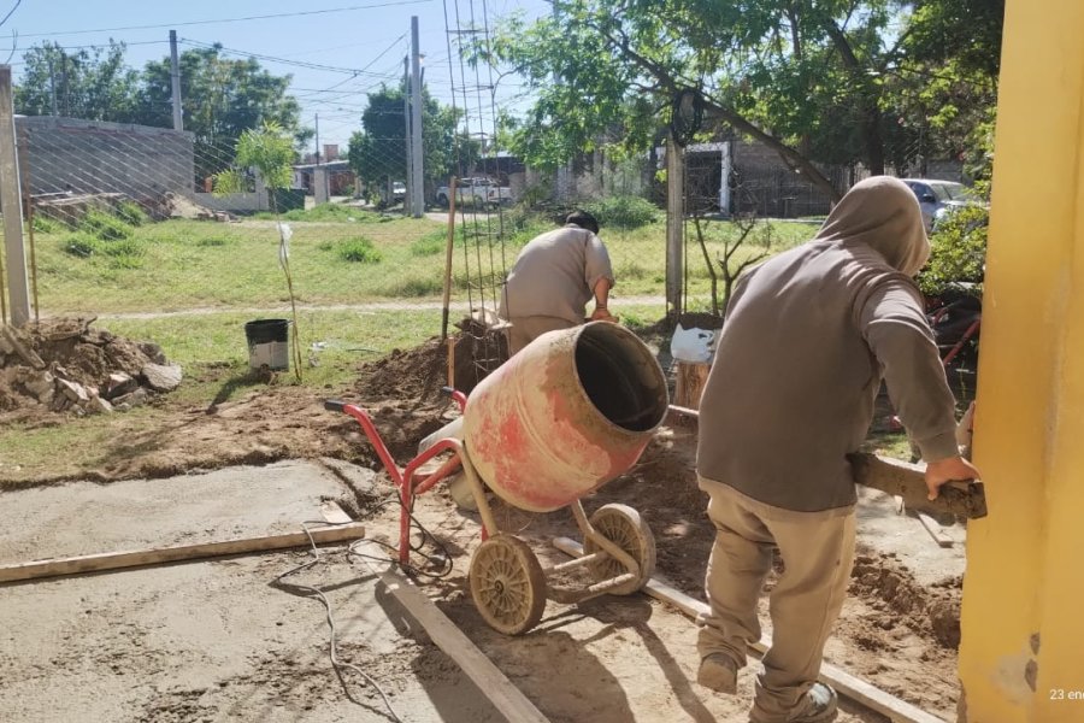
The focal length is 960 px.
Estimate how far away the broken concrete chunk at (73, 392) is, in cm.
818.8
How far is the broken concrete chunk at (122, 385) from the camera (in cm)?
857.0
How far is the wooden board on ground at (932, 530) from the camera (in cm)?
488.7
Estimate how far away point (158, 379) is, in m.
8.922
